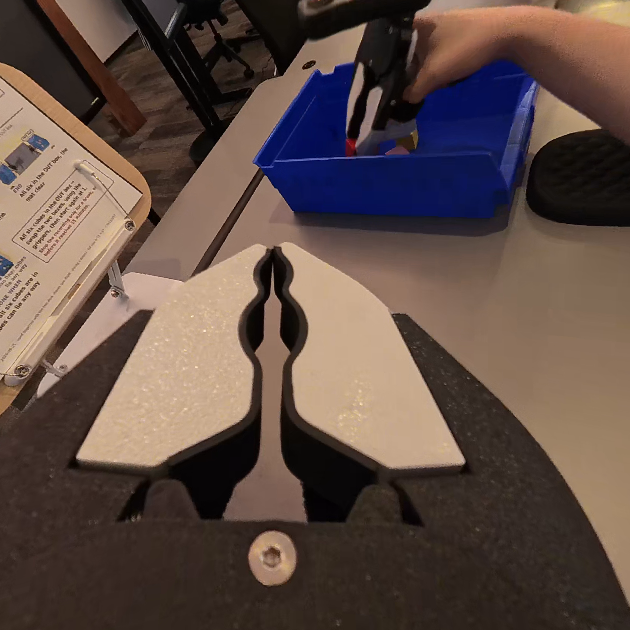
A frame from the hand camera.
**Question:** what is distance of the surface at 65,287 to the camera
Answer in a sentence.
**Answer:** From the lens, the surface at 65,287 is about 414 millimetres away.

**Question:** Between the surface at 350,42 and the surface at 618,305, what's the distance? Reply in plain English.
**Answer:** Straight-line distance, the surface at 350,42 to the surface at 618,305: 830 millimetres.

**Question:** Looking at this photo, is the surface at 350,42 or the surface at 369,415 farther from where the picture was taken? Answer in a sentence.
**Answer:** When the surface at 350,42 and the surface at 369,415 are compared by camera distance, the farther is the surface at 350,42.

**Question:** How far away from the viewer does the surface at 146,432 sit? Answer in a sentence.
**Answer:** From where the picture was taken, the surface at 146,432 is about 68 millimetres away.

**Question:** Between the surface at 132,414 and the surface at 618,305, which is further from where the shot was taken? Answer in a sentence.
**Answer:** Between the surface at 618,305 and the surface at 132,414, the one lying at greater depth is the surface at 618,305.

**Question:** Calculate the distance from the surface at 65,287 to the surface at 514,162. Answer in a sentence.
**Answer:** The actual distance between the surface at 65,287 and the surface at 514,162 is close to 488 millimetres.

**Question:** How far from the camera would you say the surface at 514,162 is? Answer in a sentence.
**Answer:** The surface at 514,162 appears at a camera distance of 421 millimetres.

